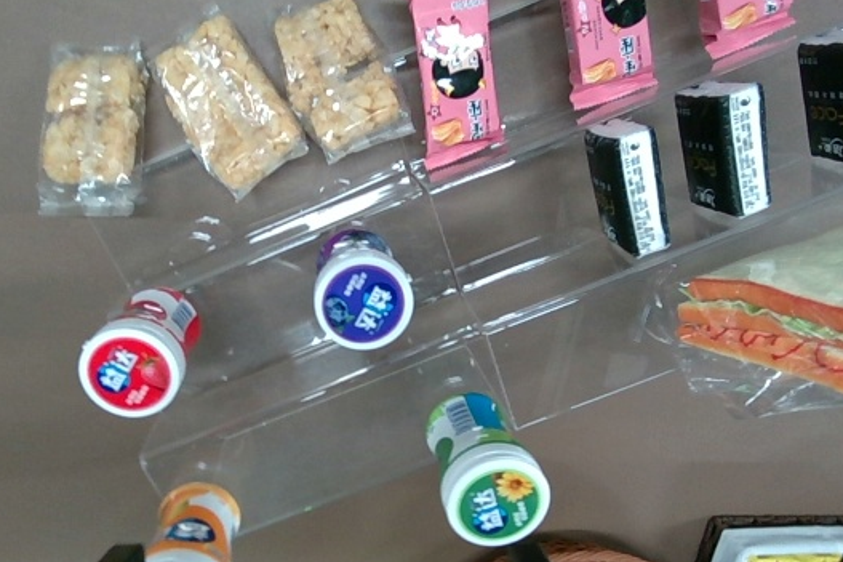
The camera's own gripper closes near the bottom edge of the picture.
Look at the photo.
aim check on the green gum, tolerance 39 millimeters
a: Yes b: No
b
Still short of the green gum after the jaws advance 200 millimeters straight ahead?
a: No b: Yes
a
